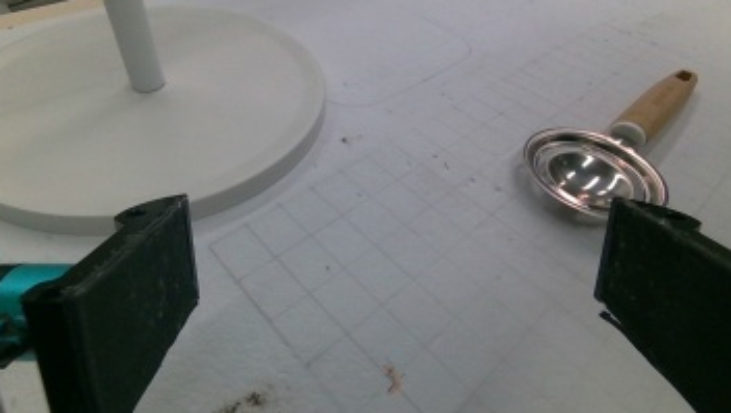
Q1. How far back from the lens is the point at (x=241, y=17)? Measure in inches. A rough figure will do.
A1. Approximately 13 in

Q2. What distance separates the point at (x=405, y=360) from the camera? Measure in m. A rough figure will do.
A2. Approximately 0.17 m

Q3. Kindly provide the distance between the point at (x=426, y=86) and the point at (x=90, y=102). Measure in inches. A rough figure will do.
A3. Approximately 8 in

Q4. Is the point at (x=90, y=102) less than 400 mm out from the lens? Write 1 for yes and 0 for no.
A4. 1

